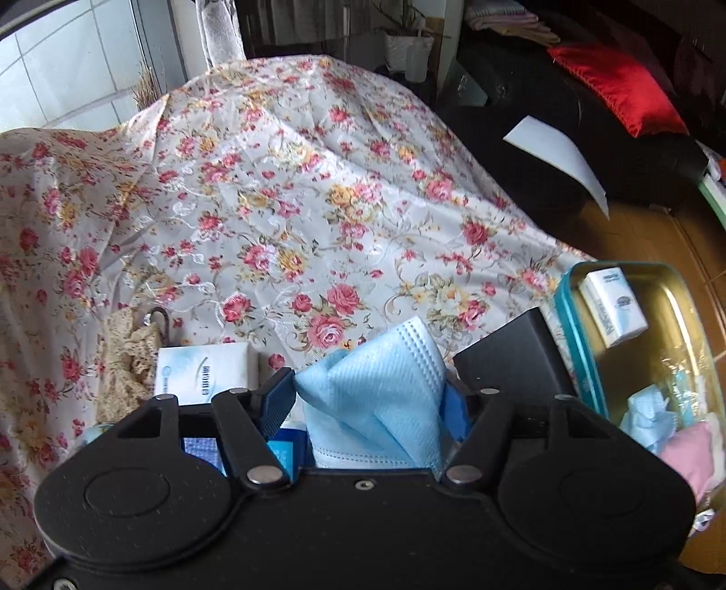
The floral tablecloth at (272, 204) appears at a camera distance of 0.312 m.
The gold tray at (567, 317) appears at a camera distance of 0.255 m.
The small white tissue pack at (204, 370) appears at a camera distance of 0.200 m.
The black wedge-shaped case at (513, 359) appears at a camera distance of 0.191 m.
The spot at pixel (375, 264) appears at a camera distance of 0.276 m.
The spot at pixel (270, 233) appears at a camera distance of 0.293 m.
